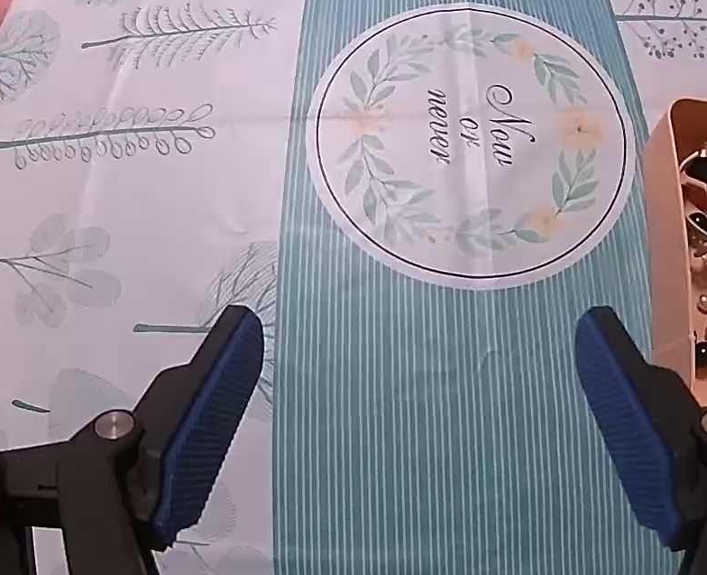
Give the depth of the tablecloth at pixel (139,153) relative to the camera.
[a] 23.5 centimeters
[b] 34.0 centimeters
[b] 34.0 centimeters
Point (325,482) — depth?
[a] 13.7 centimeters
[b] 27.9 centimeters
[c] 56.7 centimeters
[b] 27.9 centimeters
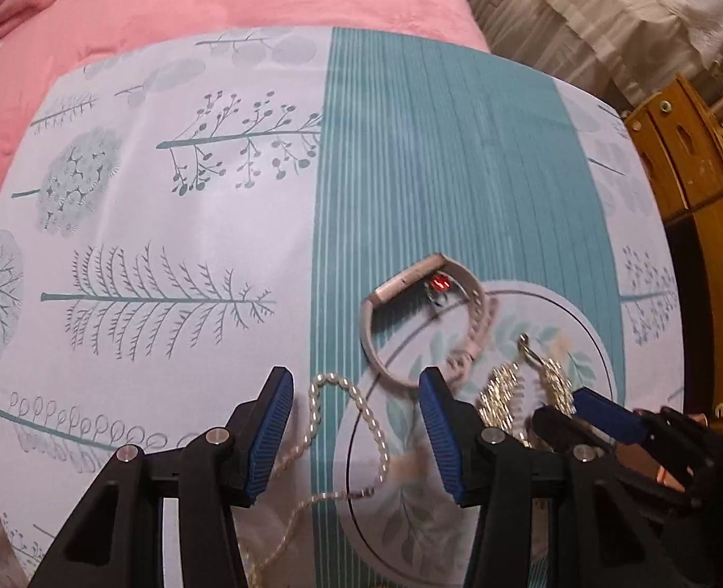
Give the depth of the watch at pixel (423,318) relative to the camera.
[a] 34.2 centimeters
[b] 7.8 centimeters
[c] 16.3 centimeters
[c] 16.3 centimeters
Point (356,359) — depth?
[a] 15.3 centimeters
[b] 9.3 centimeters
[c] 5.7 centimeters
[a] 15.3 centimeters
